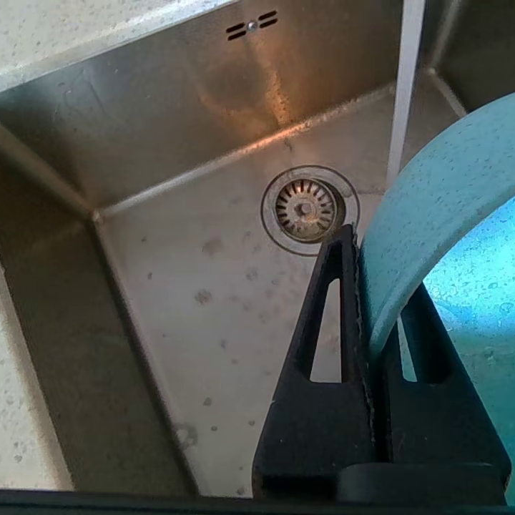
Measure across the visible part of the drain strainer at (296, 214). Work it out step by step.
Actual size ≈ 12.2 cm
Endpoints: (269, 235), (345, 178)
Size in the image = √((345 - 269)² + (235 - 178)²) = 95 px
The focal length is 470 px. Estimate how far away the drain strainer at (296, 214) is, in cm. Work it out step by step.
Distance from the camera = focal length · actual size / size in the image = 470 · 12.2 / 95 = 60.4 cm
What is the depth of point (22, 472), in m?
0.27
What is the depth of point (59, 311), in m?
0.37
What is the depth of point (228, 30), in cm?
42.7
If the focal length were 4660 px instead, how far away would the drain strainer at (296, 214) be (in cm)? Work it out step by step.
Distance from the camera = focal length · actual size / size in the image = 4660 · 12.2 / 95 = 598.4 cm
